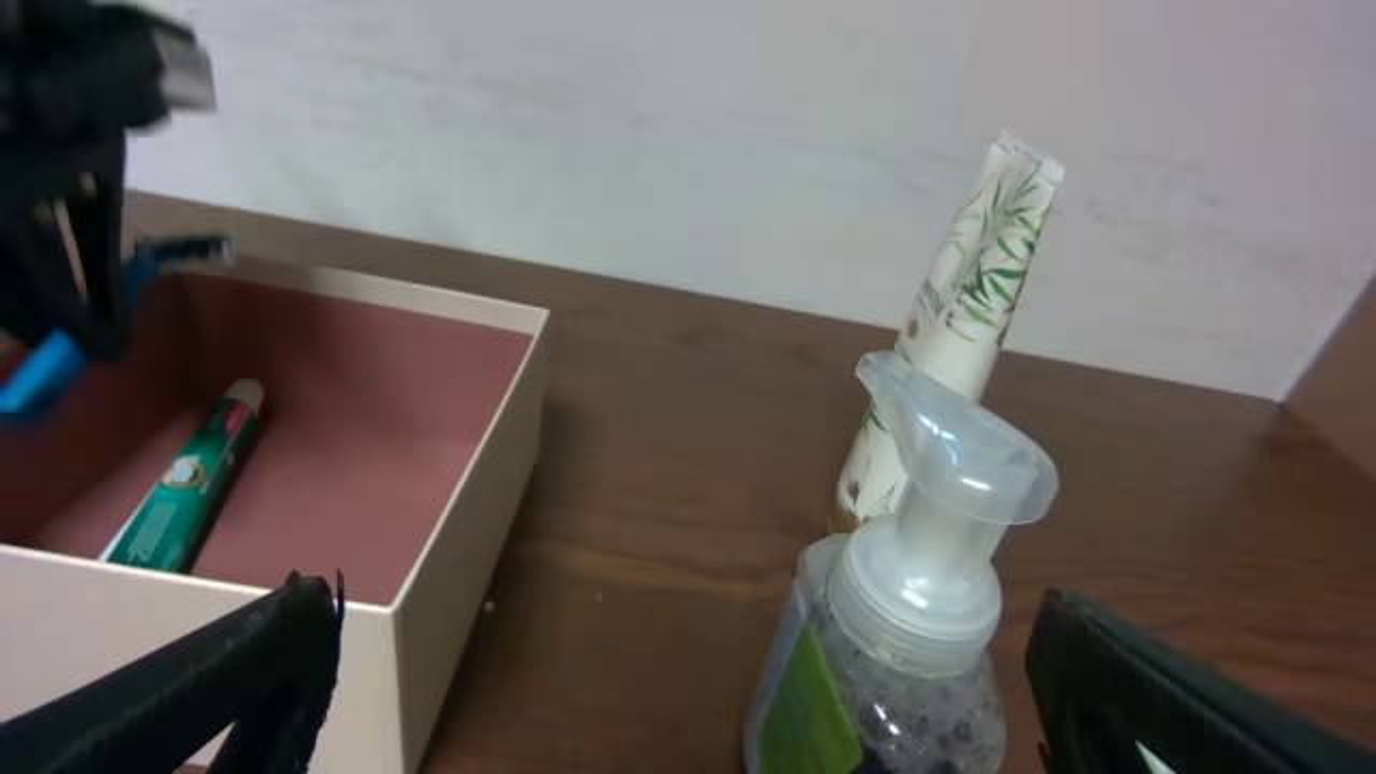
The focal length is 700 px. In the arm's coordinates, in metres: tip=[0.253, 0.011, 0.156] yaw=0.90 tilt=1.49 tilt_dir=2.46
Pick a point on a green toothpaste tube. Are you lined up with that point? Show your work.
Green toothpaste tube: pixel (155, 545)
Spot straight below the gripper: below the image
Error right in the image ~ -0.195 m
Error up in the image ~ 0.141 m
Image right, in the arm's axes = (cos(yaw), sin(yaw)) = (cos(0.90), sin(0.90)) = (0.622, 0.783)
Image up, in the arm's axes = (-sin(yaw), cos(yaw)) = (-0.783, 0.622)
Move = error right * image right + error up * image up = -0.195 * (0.622, 0.783) + 0.141 * (-0.783, 0.622) = (-0.232, -0.065) m
New position = tip + move = (0.253, 0.011) + (-0.232, -0.065) = (0.021, -0.054) m
Length of the move = sqrt((-0.232)**2 + (-0.065)**2) = 0.241 m
Lined up (within 0.02 m)? 0.241 >= 0.02, so no
